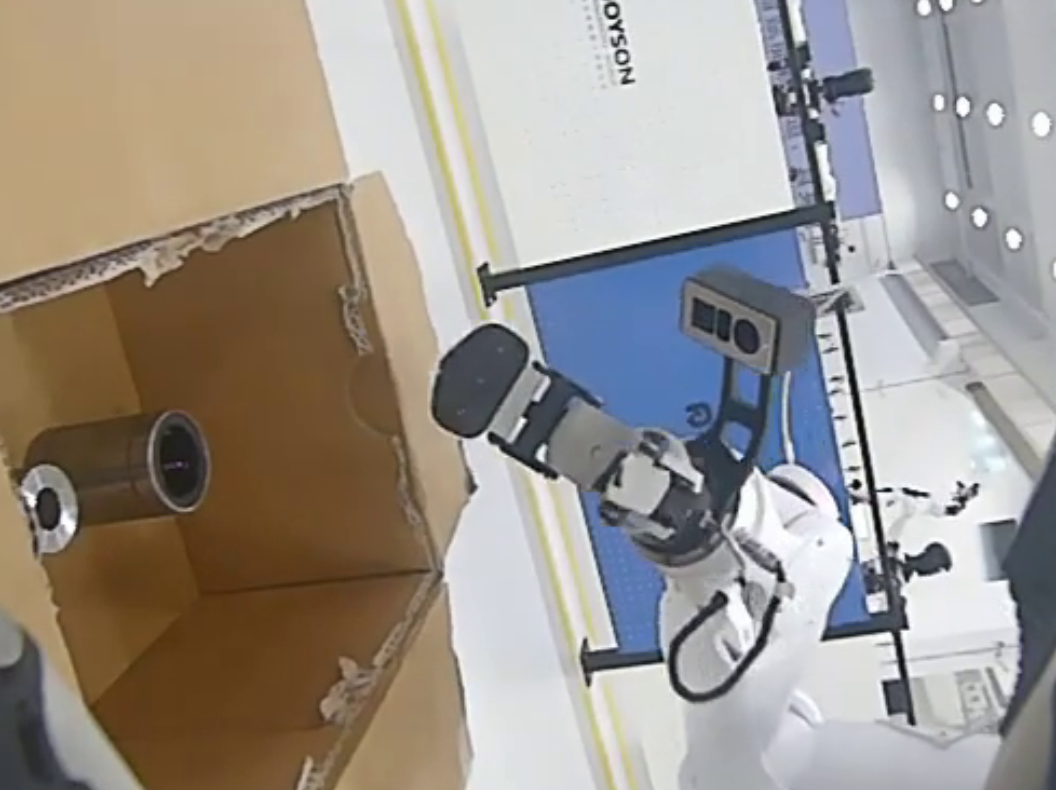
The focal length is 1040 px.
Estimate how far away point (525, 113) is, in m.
3.222
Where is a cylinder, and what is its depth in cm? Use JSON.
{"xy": [130, 467], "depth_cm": 49.4}
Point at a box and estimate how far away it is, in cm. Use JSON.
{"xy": [141, 206], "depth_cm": 34.5}
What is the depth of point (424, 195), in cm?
303.8
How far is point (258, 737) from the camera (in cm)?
45.5
